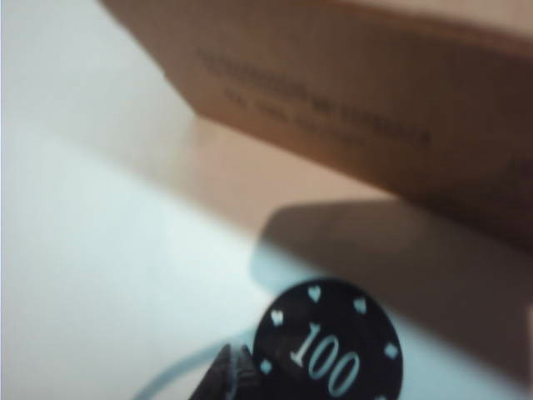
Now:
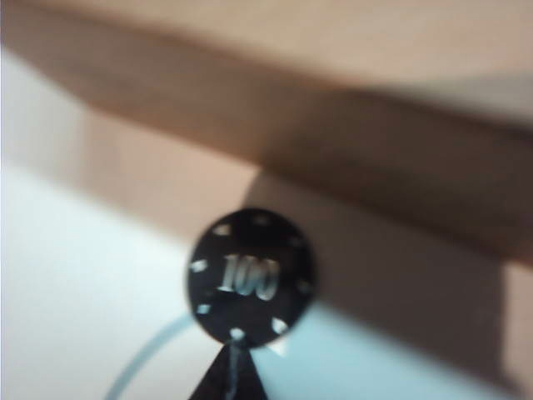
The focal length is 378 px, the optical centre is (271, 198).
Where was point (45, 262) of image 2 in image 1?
[159, 272]
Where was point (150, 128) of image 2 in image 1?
[284, 147]
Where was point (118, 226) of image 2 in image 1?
[242, 243]
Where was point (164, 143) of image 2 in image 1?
[298, 163]
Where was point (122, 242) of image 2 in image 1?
[246, 260]
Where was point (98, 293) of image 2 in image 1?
[215, 311]
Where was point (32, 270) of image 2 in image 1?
[143, 278]
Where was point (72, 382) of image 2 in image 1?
out of view
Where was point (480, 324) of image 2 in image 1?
out of view
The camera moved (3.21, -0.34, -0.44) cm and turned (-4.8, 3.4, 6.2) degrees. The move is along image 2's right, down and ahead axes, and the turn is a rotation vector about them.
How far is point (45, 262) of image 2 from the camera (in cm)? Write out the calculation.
Same point in image 1: (159, 272)
Lens distortion: small
Corrected for the turn = (159, 272) rotated by (4.8, -3.4, -6.2) degrees = (143, 254)
Shift in x = 143 − 45 = 98 px
Pixels from centre = 143 − 271 = -128 px
Depth = (focal length × move right − pixels from centre × move ahead) ÷ shift = (378 × 3.21 − (-128) × (-0.44)) ÷ 98 = (1213.38 − 56.32) ÷ 98 = 1157.06 ÷ 98 = 11.8 cm
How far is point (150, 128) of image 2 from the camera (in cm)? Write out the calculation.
Same point in image 1: (284, 147)
Lens distortion: small
Corrected for the turn = (284, 147) rotated by (4.8, -3.4, -6.2) degrees = (254, 114)
Shift in x = 254 − 150 = 104 px
Pixels from centre = 254 − 271 = -17 px
Depth = (focal length × move right − pixels from centre × move ahead) ÷ shift = (378 × 3.21 − (-17) × (-0.44)) ÷ 104 = (1213.38 − 7.48) ÷ 104 = 1205.9 ÷ 104 = 11.6 cm
